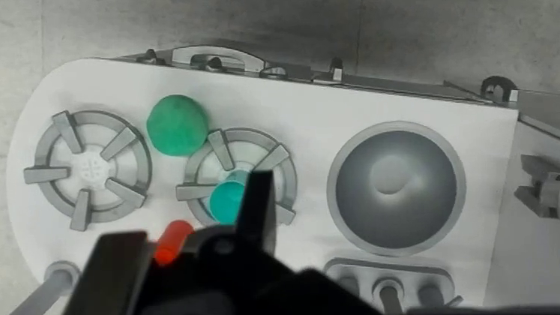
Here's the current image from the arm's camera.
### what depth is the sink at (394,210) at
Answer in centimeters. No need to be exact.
67 centimeters

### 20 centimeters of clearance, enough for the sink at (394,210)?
yes

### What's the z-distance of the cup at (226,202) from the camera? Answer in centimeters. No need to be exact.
58 centimeters

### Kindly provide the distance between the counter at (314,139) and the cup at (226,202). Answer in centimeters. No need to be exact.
13 centimeters

